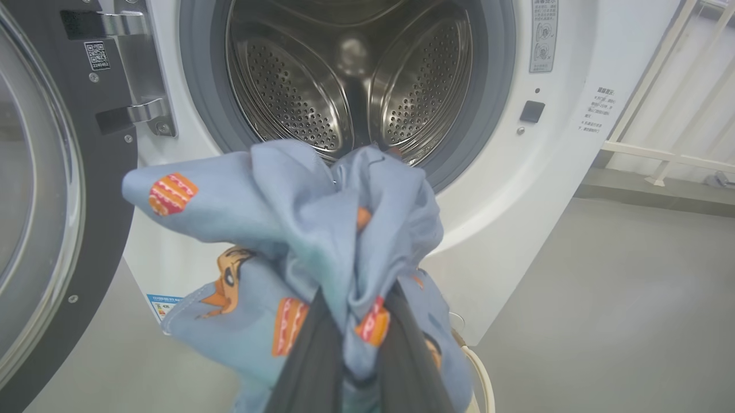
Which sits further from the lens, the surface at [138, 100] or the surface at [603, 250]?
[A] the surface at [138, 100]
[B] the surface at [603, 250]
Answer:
B
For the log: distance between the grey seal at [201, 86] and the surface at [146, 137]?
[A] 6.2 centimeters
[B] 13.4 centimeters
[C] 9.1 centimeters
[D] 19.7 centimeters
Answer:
C
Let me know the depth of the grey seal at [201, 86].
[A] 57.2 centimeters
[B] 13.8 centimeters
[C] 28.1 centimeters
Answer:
C
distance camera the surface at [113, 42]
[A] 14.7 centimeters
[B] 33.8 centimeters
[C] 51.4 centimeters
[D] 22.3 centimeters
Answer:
D
